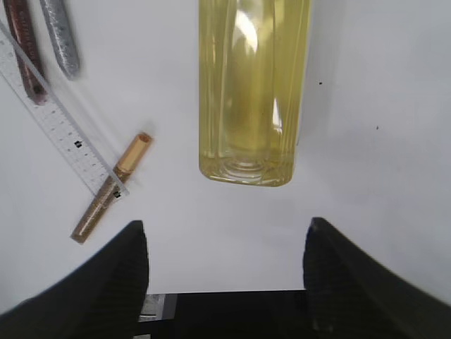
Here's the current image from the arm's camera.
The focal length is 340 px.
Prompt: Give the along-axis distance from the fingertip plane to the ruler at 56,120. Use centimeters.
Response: 15.9 cm

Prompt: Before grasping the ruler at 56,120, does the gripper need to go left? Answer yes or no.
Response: Yes

